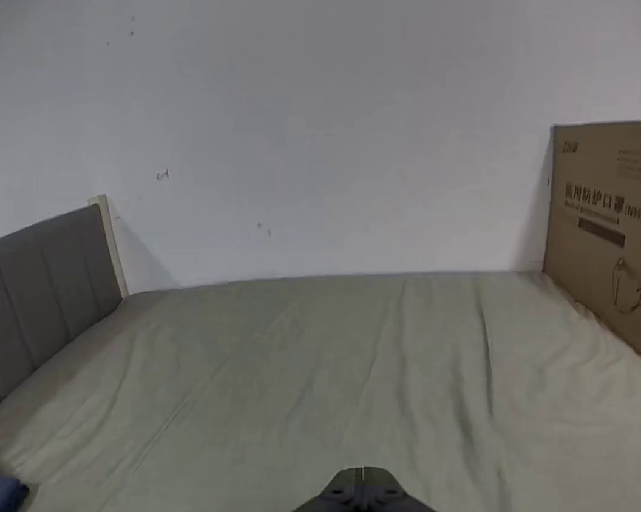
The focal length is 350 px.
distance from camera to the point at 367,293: 35.8 inches
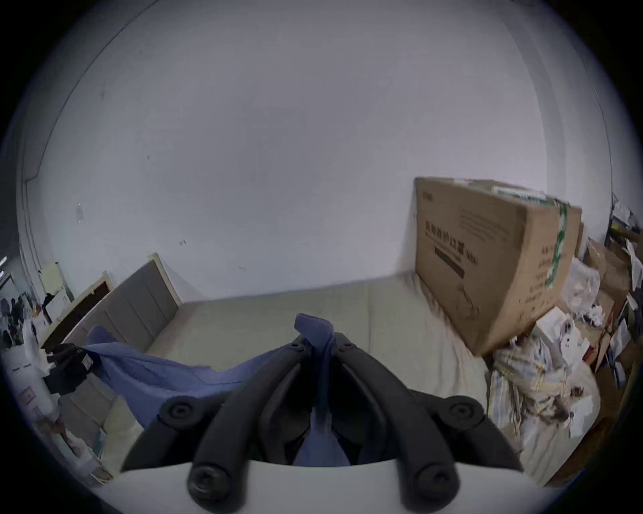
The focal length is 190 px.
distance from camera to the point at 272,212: 33.2 inches
